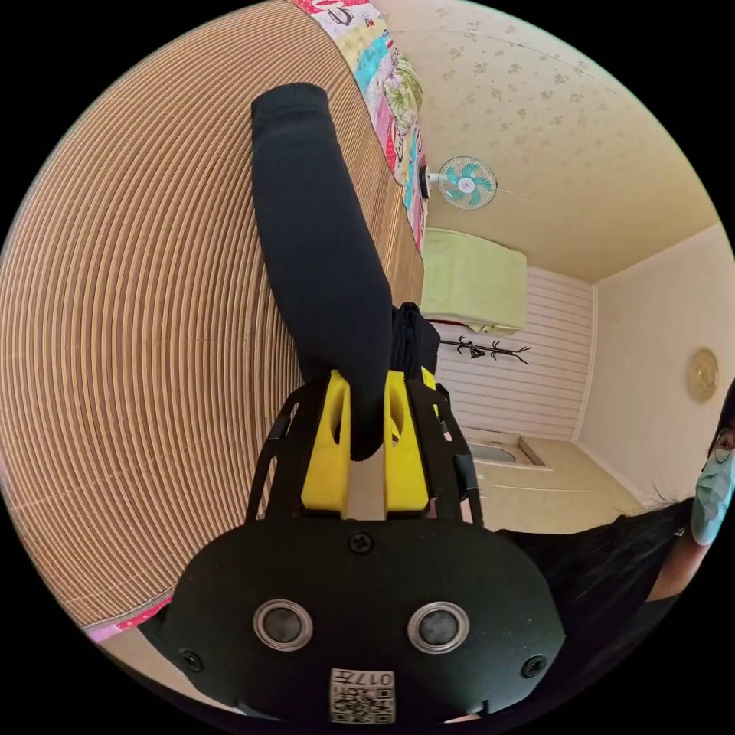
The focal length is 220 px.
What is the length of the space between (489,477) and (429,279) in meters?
1.908

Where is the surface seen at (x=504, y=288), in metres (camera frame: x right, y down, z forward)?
(1.394, -0.908, 1.902)

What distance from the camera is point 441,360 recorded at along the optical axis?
2.439 m

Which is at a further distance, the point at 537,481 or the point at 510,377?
the point at 510,377

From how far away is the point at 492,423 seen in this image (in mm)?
2400

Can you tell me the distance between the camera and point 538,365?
2.127m

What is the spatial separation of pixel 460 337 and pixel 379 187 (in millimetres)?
2170

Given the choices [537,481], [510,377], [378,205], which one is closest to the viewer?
[378,205]

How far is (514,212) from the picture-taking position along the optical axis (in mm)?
1246

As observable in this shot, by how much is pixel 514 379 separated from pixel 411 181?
7.642 feet

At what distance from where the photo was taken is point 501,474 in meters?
1.576

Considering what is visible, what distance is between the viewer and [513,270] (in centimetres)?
185.5

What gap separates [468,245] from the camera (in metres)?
1.830

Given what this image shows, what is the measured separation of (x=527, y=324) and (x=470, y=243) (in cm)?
114.5

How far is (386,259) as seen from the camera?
1.797ft

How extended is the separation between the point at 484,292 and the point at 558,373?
141.6cm

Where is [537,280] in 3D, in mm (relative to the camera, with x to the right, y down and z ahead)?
(2003, -1143, 2007)

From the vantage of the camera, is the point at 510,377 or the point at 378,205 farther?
the point at 510,377

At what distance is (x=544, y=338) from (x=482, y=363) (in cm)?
86.8

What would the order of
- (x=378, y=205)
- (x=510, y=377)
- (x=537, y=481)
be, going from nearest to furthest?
(x=378, y=205), (x=537, y=481), (x=510, y=377)

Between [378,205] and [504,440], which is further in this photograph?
[504,440]

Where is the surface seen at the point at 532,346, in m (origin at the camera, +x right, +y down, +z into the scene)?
(1.898, -0.338, 2.122)

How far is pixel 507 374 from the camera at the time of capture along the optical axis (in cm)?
225.3
